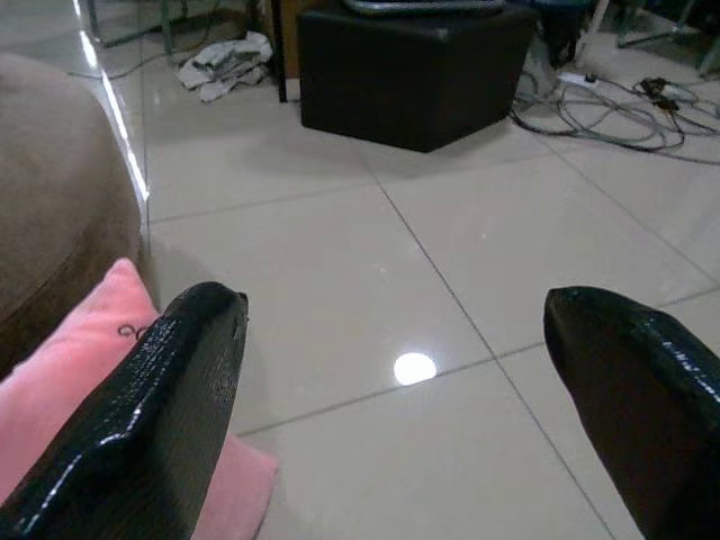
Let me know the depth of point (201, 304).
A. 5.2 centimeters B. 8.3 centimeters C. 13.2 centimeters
B.
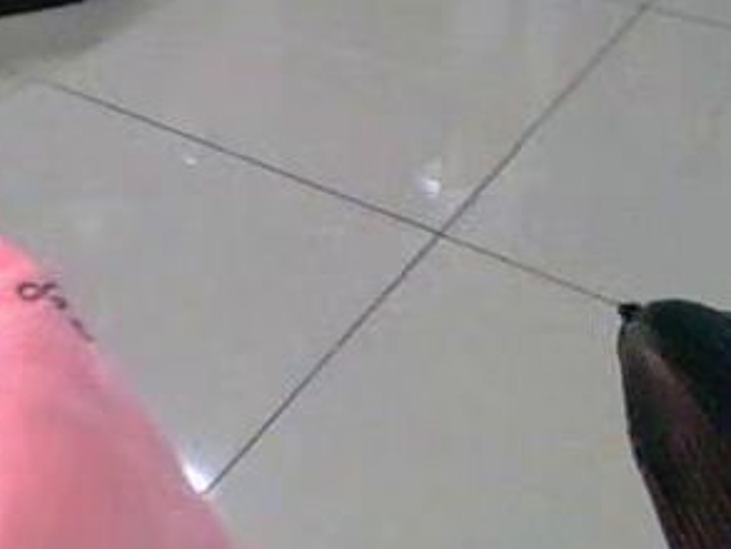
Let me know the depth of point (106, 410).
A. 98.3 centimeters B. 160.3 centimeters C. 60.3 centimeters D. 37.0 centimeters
D.
